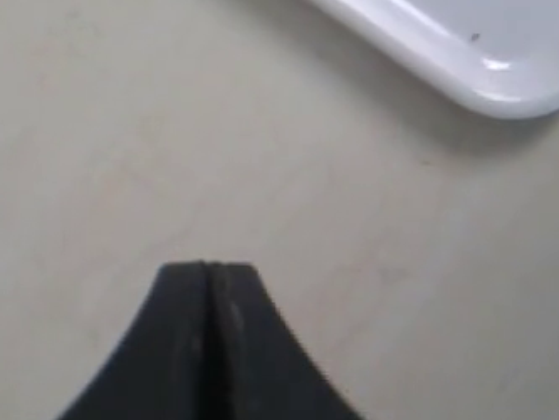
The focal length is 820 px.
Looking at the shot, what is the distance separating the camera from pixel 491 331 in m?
0.274

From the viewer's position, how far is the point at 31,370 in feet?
0.872

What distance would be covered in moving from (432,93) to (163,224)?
9.5cm

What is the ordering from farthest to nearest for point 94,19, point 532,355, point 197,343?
point 532,355 > point 94,19 > point 197,343

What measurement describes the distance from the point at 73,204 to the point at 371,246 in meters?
0.096

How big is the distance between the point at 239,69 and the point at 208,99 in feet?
0.045

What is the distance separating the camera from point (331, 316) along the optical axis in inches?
10.63

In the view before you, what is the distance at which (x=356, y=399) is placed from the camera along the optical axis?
27.3 centimetres

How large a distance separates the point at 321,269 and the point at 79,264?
0.252 feet

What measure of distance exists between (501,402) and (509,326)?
0.93 inches

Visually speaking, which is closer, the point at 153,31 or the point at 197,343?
the point at 197,343

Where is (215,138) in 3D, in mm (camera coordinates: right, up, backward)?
(-20, 22, -261)

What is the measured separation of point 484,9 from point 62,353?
0.172 metres

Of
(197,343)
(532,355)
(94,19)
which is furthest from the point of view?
(532,355)

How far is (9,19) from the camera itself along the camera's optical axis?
0.253 metres

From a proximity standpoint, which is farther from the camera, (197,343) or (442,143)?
(442,143)

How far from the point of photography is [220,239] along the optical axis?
10.43 inches

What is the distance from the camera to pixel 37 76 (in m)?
0.256

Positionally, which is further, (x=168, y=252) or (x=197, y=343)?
(x=168, y=252)

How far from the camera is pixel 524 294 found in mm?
274

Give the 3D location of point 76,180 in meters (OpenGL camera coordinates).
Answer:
(-0.065, 0.009, -0.260)

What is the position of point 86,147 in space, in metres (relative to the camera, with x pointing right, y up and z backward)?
(-0.061, 0.020, -0.259)

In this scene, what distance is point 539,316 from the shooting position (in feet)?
0.902
